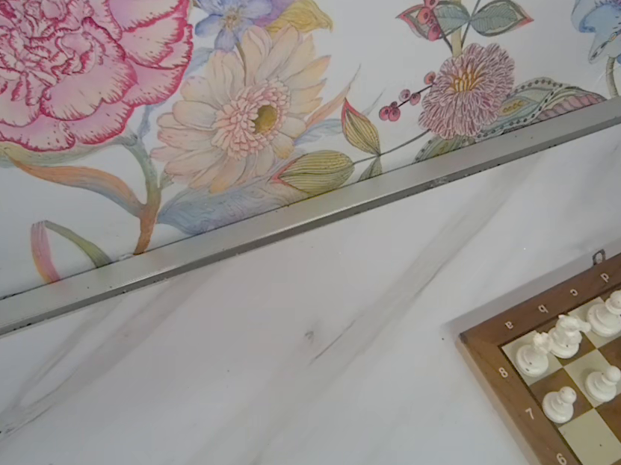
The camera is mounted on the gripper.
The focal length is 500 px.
[request] i need the depth for the spot at pixel x=276, y=93
[inches]
[reply] 14.1
[request] How far does the camera sit from the spot at pixel x=173, y=16, in inches?
[reply] 11.8
[request] Along the viewing direction, how far away is the spot at pixel x=415, y=417, in inches?
[reply] 12.2
[request] Estimate depth: the spot at pixel x=107, y=31. [inches]
[reply] 11.5
[request] distance from the spot at pixel x=276, y=93 to the spot at pixel x=173, y=16, in inches?
[reply] 3.4
[request] is the spot at pixel x=411, y=368 behind the spot at pixel x=436, y=213 depth-wise
Return a boolean.
[reply] False
[request] What's the depth to the spot at pixel x=126, y=72, in inches?
[reply] 12.3
